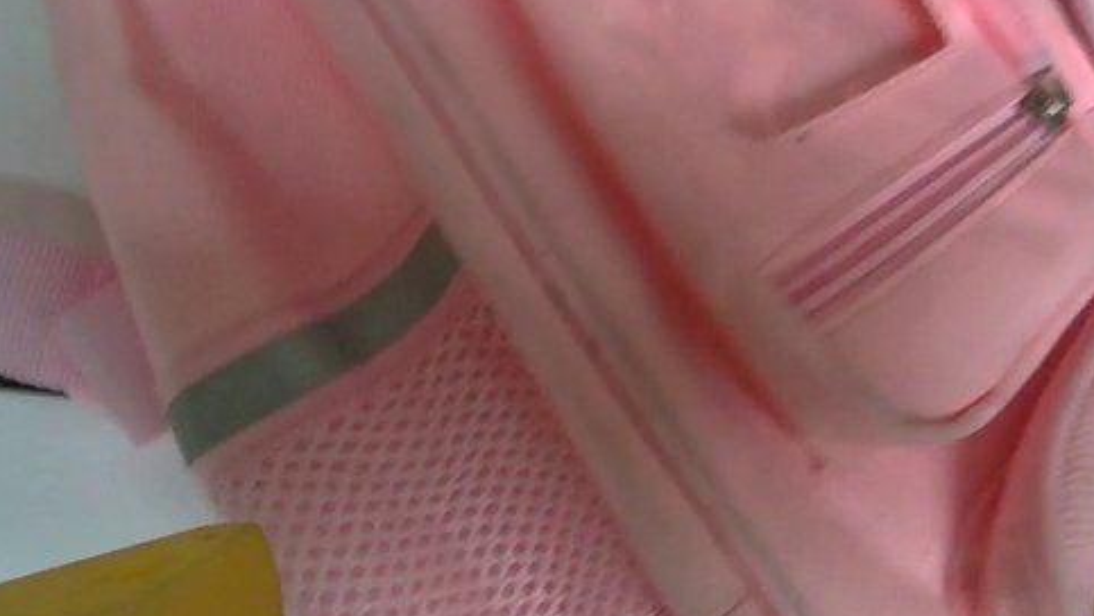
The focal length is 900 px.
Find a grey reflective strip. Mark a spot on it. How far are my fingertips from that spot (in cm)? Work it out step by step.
Where the fingertips would meet: pixel (688, 573), depth: about 9.4 cm
Grey reflective strip: pixel (309, 368), depth: about 12.8 cm
Forward = object depth - fingertip depth = 12.8 - 9.4 = 3.4 cm
Right of the fingertips: about -5.4 cm
Down from the fingertips: about -1.7 cm
Straight-line distance = sqrt(forward^2 + right^2 + down^2) = sqrt(3.4^2 + (-5.4)^2 + (-1.7)^2) = 6.6 cm
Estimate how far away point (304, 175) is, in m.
0.137
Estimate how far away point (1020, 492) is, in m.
0.159
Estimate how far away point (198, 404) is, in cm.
12.4
